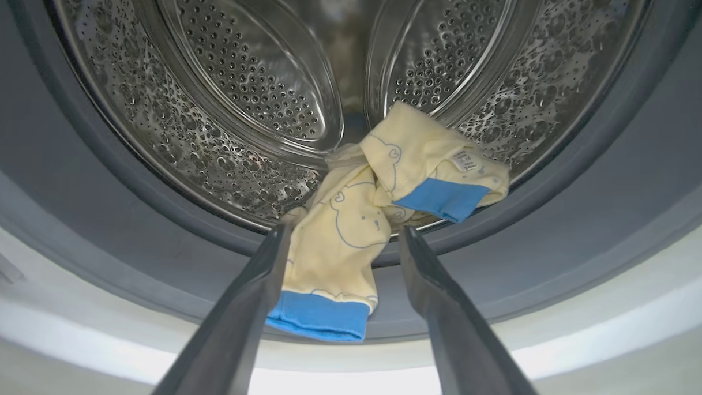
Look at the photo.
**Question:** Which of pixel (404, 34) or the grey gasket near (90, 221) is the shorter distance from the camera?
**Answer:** The grey gasket near (90, 221).

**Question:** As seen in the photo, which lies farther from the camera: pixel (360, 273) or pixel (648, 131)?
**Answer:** Pixel (360, 273).

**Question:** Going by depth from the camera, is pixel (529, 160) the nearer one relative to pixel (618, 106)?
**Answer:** Nope.

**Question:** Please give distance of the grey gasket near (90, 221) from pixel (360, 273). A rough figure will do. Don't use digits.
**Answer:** One hundred fifty-three millimetres.

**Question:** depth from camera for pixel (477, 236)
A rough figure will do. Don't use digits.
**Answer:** Two hundred four millimetres.

